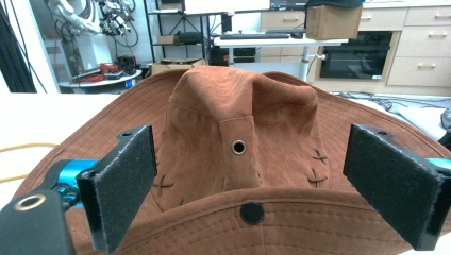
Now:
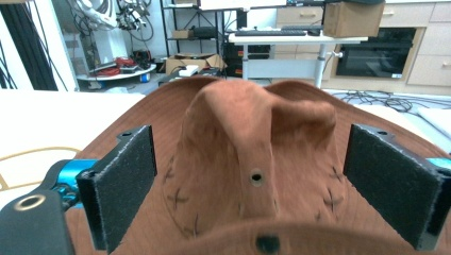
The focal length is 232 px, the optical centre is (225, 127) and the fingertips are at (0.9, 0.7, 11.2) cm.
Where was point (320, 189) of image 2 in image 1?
[304, 169]
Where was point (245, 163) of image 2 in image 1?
[227, 134]
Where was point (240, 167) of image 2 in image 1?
[222, 140]
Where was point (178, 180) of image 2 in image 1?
[163, 167]
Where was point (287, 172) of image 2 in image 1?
[271, 151]
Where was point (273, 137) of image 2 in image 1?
[256, 114]
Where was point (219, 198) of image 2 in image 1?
[204, 179]
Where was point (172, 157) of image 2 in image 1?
[158, 147]
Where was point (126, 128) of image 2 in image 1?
[109, 121]
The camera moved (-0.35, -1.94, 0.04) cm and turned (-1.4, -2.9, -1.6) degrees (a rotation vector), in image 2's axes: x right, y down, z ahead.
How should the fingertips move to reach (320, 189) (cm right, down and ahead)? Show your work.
Match in image 1: (304, 169)
Lens distortion: small
Without the rotation = (304, 169) rotated by (1.4, 2.9, 1.6) degrees = (316, 166)
Shift in y = 166 − 189 = -23 px
Pixels from centre = 166 − 127 = 39 px
Depth = (focal length × move down − pixels from centre × move ahead) ÷ shift = (232 × (-1.94) − 39 × 0.04) ÷ (-23) = (-450.08 − 1.56) ÷ (-23) = -451.64 ÷ (-23) = 19.6 cm
Right of the camera = (x − centre x) × depth ÷ focal length = (320 − 225) × 19.6 ÷ 232 = 8.0 cm
Down from the camera = (y − centre y) × depth ÷ focal length = (189 − 127) × 19.6 ÷ 232 = 5.2 cm
Offset = (right, down, depth) − fingertips = (8.0, 5.2, 19.6) − (0.9, 0.7, 11.2) = (7.1, 4.5, 8.4) cm
Is that point where the fingertips would close? no
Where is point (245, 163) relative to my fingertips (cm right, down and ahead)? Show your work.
Match in image 1: (227, 134)
Lens distortion: small
Without the rotation = (227, 134) rotated by (1.4, 2.9, 1.6) degrees = (239, 129)
Shift in y = 129 − 163 = -34 px
Pixels from centre = 129 − 127 = 2 px
Depth = (focal length × move down − pixels from centre × move ahead) ÷ shift = (232 × (-1.94) − 2 × 0.04) ÷ (-34) = (-450.08 − 0.08) ÷ (-34) = -450.16 ÷ (-34) = 13.2 cm
Right of the camera = (x − centre x) × depth ÷ focal length = (245 − 225) × 13.2 ÷ 232 = 1.1 cm
Down from the camera = (y − centre y) × depth ÷ focal length = (163 − 127) × 13.2 ÷ 232 = 2.0 cm
Offset = (right, down, depth) − fingertips = (1.1, 2.0, 13.2) − (0.9, 0.7, 11.2) = (0.2, 1.3, 2.0) cm
Is that point where the fingertips would close? no
